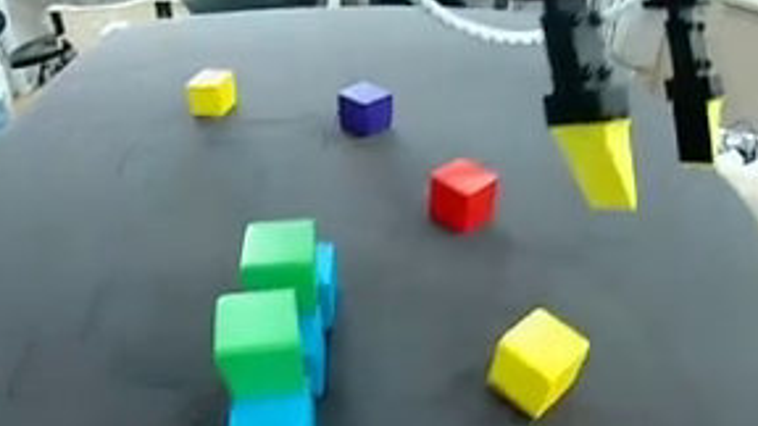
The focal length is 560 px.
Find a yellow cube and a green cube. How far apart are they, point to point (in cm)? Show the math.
Yellow cube: pixel (543, 351), depth: about 23.0 cm
Green cube: pixel (259, 330), depth: about 20.0 cm
Difference across the image: about 11.6 cm
Depth difference = 23.0 - 20.0 = 3.0 cm
Total distance = sqrt(difference across the image^2 + depth difference^2) = sqrt(11.6^2 + 3.0^2) = 12.0 cm
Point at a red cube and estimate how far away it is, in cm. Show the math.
Position in the image: (461, 190)
Opposite edges: (430, 195), (496, 195)
Span in the image = 496 - 430 = 66 px
True span: about 4.1 cm
Distance from the camera = focal length * true span / span in the image = 560 * 4.1 / 66 = 34.8 cm
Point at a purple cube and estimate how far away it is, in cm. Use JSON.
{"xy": [364, 106], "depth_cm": 40.5}
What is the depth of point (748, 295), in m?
0.297
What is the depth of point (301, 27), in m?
0.643
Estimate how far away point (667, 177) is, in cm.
39.4
